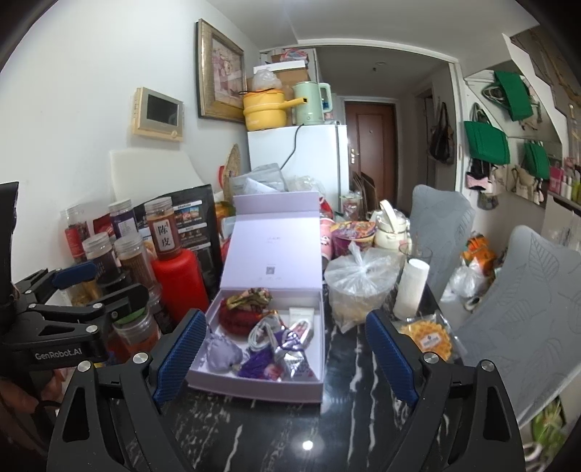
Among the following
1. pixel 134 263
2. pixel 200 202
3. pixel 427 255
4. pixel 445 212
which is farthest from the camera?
pixel 445 212

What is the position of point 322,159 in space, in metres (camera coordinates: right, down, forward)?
(0.184, -0.444, 1.051)

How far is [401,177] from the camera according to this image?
3.381m

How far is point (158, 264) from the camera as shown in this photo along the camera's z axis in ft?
1.311

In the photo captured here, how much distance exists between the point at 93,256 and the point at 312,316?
0.445 m

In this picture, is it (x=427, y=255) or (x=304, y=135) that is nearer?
(x=427, y=255)

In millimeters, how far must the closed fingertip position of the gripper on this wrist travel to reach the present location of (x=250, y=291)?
304

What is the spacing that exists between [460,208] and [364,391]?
2.135 ft

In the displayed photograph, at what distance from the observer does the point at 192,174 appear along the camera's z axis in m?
0.724

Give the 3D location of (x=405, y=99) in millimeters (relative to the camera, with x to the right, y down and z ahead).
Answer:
(1875, -2327, 2553)

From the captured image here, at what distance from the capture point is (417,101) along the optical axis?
7.358 ft

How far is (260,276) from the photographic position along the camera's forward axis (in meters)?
0.486

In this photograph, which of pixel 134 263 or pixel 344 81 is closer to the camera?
pixel 134 263

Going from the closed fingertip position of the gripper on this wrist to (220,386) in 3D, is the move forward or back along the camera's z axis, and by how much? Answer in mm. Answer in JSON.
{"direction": "forward", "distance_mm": 160}

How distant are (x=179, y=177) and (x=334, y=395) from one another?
746 mm

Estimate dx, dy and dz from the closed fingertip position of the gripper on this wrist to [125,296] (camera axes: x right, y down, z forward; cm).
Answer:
(-11.4, -0.2, -0.4)

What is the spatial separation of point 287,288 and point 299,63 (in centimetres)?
127.0

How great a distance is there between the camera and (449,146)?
5.059ft

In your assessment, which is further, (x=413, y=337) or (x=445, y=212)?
(x=445, y=212)

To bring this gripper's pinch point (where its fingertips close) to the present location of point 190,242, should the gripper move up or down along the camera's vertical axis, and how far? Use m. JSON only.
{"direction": "up", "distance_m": 0.050}

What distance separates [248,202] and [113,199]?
1.207 feet

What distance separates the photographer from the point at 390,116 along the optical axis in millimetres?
3125

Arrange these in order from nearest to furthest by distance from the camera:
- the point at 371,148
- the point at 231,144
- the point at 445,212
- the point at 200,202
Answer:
the point at 200,202 < the point at 445,212 < the point at 231,144 < the point at 371,148

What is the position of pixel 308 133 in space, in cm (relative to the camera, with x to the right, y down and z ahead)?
(11.4, -57.2, 100.5)

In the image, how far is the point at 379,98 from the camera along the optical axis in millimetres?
2949

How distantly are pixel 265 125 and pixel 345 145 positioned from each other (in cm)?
41.6

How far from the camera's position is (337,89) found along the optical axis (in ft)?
8.890
